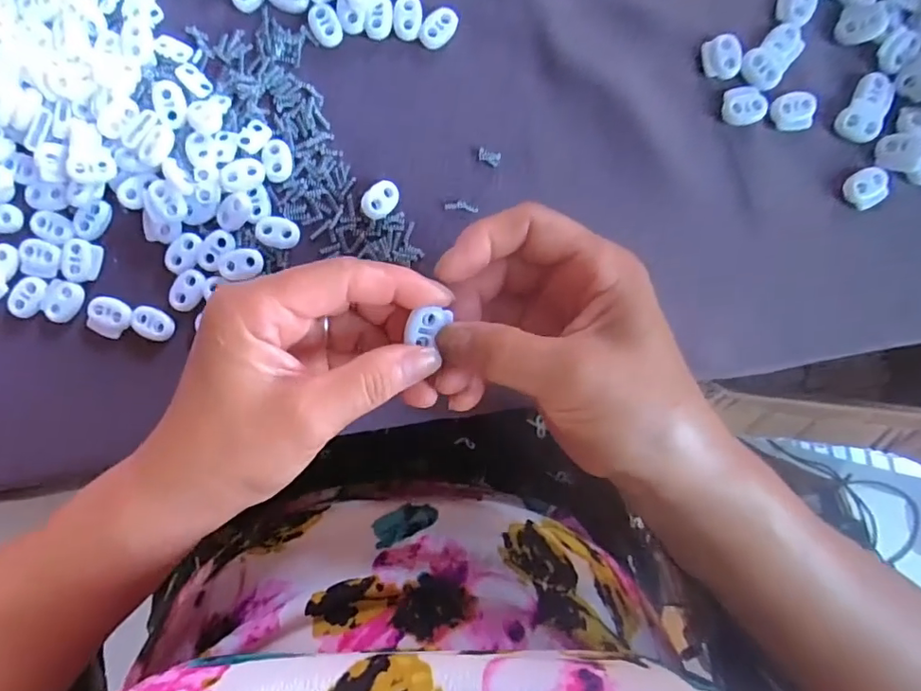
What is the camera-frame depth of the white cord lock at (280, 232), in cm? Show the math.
Edge pixels: (254, 232), (300, 232)
Actual size across the line of sight ≈ 2.4 cm
Size in pixels = 300 - 254 = 46 px
Focal length ≈ 540 px
Depth = focal length · actual size / size in pixels = 540 · 2.4 / 46 = 28.2 cm
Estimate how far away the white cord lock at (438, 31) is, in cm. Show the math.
Edge pixels: (455, 11), (422, 44)
Actual size across the line of sight ≈ 2.5 cm
Size in pixels = √((455 - 422)² + (44 - 11)²) = 47 px
Depth = focal length · actual size / size in pixels = 540 · 2.5 / 47 = 28.7 cm
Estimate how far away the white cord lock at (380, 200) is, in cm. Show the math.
Edge pixels: (364, 214), (396, 185)
Actual size across the line of sight ≈ 2.2 cm
Size in pixels = √((396 - 364)² + (214 - 185)²) = 43 px
Depth = focal length · actual size / size in pixels = 540 · 2.2 / 43 = 27.6 cm
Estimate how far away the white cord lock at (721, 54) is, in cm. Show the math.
Edge pixels: (722, 33), (722, 81)
Actual size across the line of sight ≈ 2.5 cm
Size in pixels = 81 - 33 = 48 px
Depth = focal length · actual size / size in pixels = 540 · 2.5 / 48 = 28.1 cm
